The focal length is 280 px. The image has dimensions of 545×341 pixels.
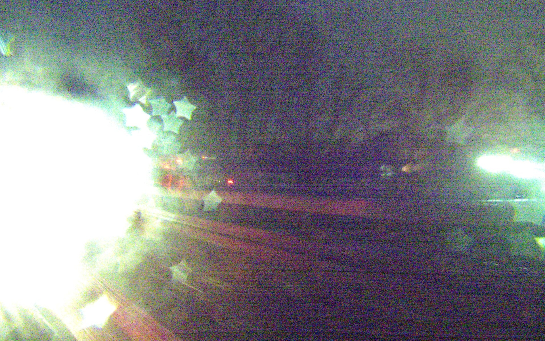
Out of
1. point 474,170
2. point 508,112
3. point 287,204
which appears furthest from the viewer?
point 287,204

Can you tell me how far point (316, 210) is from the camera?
28.4 metres

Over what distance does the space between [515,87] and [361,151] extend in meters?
10.6

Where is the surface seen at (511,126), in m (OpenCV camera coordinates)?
(10.84, -1.88, 12.65)

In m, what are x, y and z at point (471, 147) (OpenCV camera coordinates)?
(9.93, -1.06, 13.81)

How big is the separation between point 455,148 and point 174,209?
1561cm

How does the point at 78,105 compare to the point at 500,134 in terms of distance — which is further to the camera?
the point at 78,105

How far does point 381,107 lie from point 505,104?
5676 mm

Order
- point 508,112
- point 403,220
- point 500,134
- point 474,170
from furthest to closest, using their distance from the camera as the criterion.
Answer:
point 403,220 → point 474,170 → point 500,134 → point 508,112

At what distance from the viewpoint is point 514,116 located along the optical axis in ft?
41.6

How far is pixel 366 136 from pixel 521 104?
24.7 feet

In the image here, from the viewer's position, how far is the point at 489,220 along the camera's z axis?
24928 mm

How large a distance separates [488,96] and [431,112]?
3.17m

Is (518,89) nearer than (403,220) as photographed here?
Yes

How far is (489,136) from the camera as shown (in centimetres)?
1359

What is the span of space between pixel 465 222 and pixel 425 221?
3.98 metres

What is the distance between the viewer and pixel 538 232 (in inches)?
719

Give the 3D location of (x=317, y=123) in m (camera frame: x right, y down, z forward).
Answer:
(2.93, -2.66, 16.87)

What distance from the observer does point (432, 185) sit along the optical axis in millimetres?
14841

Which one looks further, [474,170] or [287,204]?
[287,204]

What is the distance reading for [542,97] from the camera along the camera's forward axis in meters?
19.3

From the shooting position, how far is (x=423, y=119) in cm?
1443

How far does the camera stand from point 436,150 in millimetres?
14398
